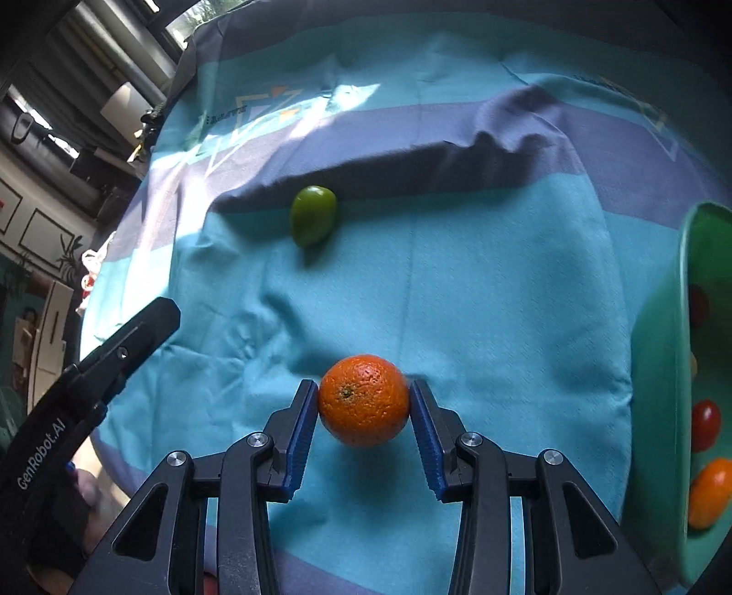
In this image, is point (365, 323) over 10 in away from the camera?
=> Nope
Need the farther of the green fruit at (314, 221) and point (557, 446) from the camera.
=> The green fruit at (314, 221)
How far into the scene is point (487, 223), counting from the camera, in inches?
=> 6.5 in
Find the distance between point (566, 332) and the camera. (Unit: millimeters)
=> 117 mm
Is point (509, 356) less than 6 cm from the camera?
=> Nope
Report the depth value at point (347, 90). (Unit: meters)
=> 0.279 m
